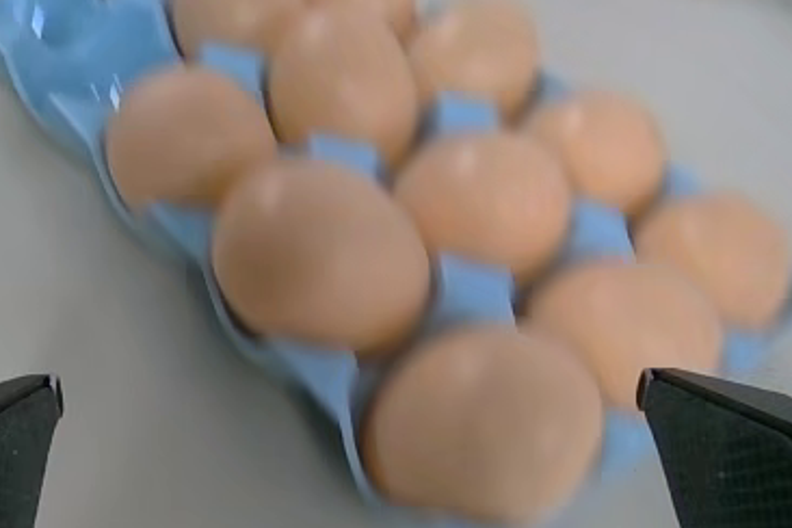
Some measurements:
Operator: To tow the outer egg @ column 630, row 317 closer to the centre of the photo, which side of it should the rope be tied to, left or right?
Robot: left
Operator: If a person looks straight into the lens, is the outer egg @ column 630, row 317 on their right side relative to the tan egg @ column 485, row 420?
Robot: no
